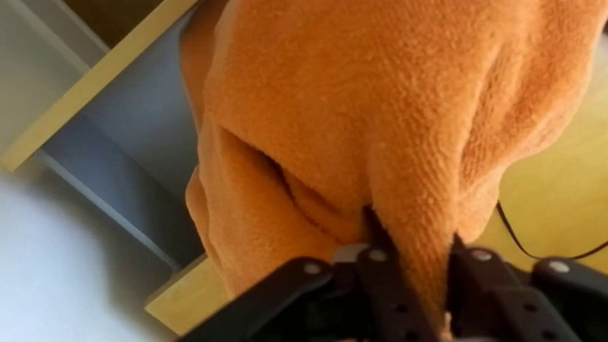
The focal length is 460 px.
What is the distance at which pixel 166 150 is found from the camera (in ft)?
2.564

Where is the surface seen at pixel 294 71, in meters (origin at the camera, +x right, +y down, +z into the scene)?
(-0.003, -0.032, 0.148)

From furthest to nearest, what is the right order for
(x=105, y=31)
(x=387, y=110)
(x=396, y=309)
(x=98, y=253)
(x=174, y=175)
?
1. (x=105, y=31)
2. (x=174, y=175)
3. (x=98, y=253)
4. (x=387, y=110)
5. (x=396, y=309)

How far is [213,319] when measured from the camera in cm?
10.0

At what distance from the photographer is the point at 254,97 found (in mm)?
152

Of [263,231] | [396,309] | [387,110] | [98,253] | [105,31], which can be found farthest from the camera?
[105,31]

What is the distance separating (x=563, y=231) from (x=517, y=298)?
2.057 ft

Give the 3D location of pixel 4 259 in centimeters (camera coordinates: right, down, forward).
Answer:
(-36.5, 10.8, 56.3)

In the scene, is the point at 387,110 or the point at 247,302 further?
the point at 387,110

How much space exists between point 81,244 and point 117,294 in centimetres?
9.1

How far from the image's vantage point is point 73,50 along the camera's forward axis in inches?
39.49

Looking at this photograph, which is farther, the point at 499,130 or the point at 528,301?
the point at 499,130

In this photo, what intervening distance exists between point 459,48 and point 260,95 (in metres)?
0.063

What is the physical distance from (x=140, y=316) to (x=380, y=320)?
0.683m

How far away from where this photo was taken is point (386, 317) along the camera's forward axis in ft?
0.302

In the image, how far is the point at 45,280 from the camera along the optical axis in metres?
0.594

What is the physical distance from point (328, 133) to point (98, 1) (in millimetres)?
1107

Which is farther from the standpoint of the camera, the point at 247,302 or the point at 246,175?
the point at 246,175

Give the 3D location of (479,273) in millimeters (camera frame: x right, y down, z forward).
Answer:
(45, 26, 116)

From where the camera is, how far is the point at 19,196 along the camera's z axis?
641 millimetres

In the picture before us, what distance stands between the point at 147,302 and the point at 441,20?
59.9 cm

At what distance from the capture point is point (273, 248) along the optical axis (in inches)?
5.97

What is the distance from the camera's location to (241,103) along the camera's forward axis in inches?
6.03
